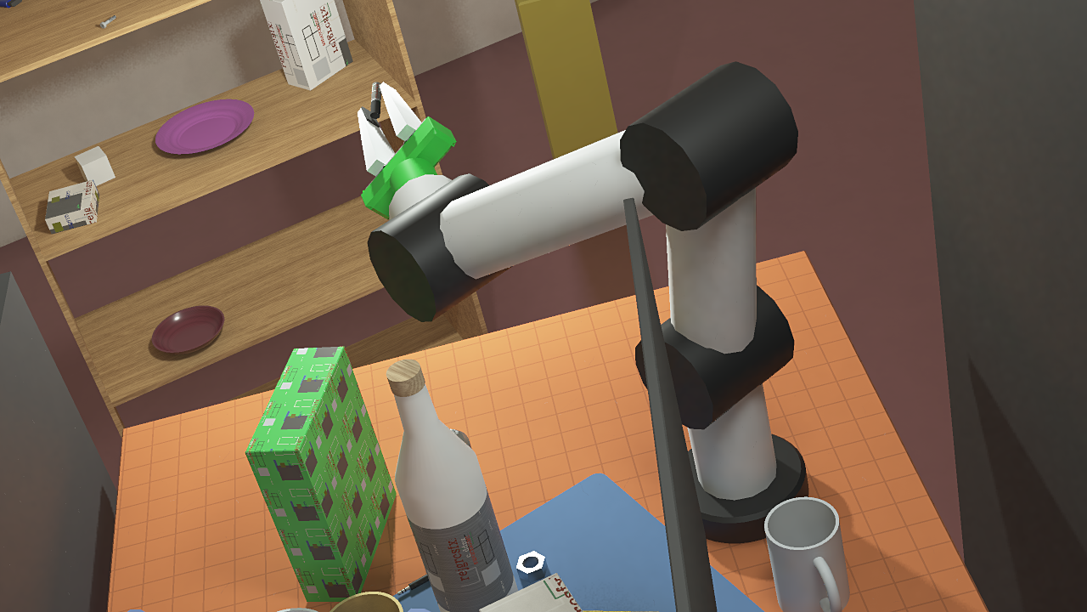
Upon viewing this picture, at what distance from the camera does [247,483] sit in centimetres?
185.9

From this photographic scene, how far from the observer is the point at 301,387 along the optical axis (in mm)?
1636

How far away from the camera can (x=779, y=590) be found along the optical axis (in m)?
1.536

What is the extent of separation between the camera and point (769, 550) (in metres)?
1.513

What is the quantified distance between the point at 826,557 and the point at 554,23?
6.057 ft

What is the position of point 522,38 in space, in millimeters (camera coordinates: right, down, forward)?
(-51, -650, 4155)

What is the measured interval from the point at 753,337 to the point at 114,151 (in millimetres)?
1592

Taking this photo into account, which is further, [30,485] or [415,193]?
[30,485]

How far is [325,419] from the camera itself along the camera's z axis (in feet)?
5.325

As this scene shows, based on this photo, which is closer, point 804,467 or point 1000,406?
point 804,467

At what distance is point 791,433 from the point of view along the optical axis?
1741mm

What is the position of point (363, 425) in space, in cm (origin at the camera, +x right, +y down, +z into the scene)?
(-18.1, 12.0, 171.2)

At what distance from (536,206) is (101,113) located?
8.409 ft

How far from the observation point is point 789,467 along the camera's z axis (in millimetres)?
1649

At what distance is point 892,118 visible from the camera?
3.521 m

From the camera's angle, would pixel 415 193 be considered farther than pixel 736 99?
Yes

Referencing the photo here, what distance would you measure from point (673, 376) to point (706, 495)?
161 millimetres
